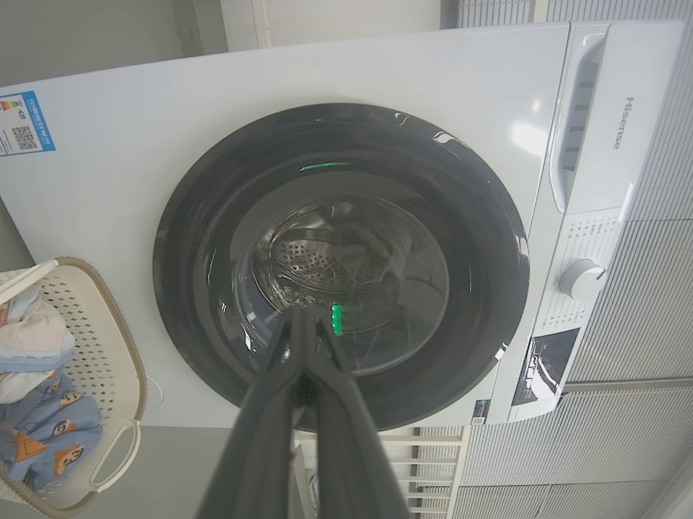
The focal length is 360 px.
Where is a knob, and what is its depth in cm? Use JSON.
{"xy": [584, 278], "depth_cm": 45.8}
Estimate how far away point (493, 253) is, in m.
0.426
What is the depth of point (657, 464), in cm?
199.5
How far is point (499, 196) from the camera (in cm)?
39.3
